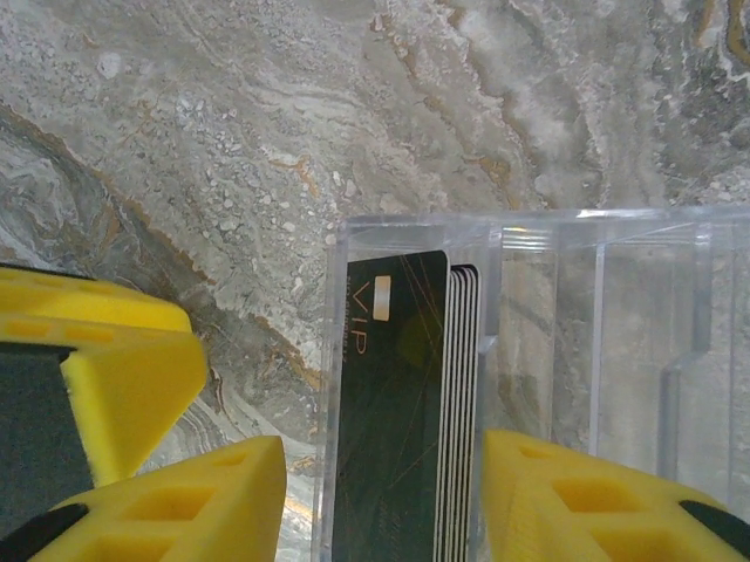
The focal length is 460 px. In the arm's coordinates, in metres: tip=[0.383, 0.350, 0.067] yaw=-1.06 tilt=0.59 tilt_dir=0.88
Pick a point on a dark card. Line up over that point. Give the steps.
Dark card: pixel (391, 371)
Where the gripper would land: (381, 454)
Offset right in the image ~ 0.003 m
Offset up in the image ~ 0.016 m
Image right, in the arm's axes = (cos(yaw), sin(yaw)) = (cos(-1.06), sin(-1.06)) = (0.489, -0.872)
Image up, in the arm's axes = (-sin(yaw), cos(yaw)) = (0.872, 0.489)
Move = offset right * image right + offset up * image up = 0.003 * (0.489, -0.872) + 0.016 * (0.872, 0.489) = (0.015, 0.005) m
New position = tip + move = (0.383, 0.350) + (0.015, 0.005) = (0.398, 0.355) m
Length of the move = sqrt(0.015**2 + 0.005**2) = 0.016 m
Lined up before moving (within 0.02 m)? 0.016 < 0.02, so yes
